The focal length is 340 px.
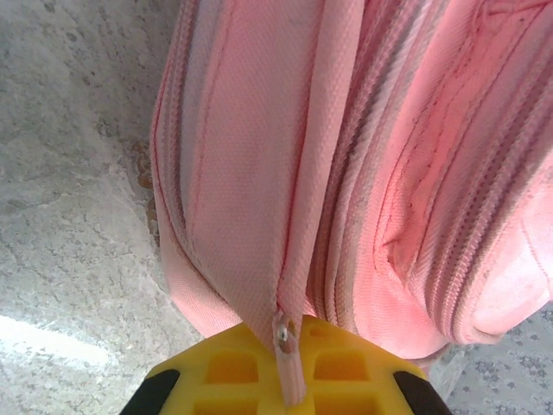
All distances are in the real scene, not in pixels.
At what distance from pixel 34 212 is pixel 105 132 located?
0.03 m

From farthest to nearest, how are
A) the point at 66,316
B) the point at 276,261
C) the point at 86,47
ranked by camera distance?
the point at 66,316
the point at 86,47
the point at 276,261

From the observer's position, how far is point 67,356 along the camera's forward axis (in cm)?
12.9

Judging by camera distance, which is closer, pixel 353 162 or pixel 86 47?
pixel 353 162

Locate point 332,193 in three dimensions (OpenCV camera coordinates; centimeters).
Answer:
(1.2, -0.3, 7.9)

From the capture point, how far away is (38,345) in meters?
0.12

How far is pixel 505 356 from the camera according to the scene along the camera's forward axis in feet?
2.41

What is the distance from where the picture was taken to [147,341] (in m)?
0.15

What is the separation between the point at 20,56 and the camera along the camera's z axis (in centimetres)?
9.3

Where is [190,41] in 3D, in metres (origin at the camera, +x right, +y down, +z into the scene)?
(-0.023, -0.043, 0.087)

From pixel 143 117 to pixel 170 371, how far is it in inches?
3.53

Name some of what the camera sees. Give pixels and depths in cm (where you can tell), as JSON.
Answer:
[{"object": "bag", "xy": [363, 173], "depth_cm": 7.8}, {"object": "small metal slider", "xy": [281, 332]}]

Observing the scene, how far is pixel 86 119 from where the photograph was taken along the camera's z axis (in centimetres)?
10.9

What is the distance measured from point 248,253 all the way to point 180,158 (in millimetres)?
34

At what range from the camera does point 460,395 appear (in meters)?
0.73

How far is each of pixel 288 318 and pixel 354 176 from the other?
0.113 ft

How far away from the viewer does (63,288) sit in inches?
4.72

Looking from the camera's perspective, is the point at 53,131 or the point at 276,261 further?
the point at 53,131
